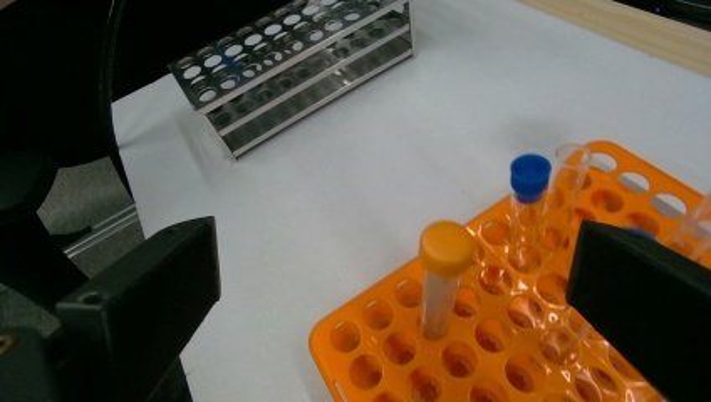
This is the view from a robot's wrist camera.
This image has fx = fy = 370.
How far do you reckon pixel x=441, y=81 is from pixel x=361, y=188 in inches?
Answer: 6.3
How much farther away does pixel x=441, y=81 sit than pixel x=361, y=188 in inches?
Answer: 2.4
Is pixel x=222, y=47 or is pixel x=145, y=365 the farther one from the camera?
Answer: pixel x=222, y=47
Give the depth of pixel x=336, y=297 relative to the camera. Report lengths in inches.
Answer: 10.8
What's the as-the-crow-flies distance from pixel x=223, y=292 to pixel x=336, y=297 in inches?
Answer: 3.8
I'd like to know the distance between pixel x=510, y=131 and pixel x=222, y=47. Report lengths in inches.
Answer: 11.8
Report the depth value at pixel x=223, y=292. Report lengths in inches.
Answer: 11.7
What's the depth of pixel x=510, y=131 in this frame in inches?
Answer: 13.1
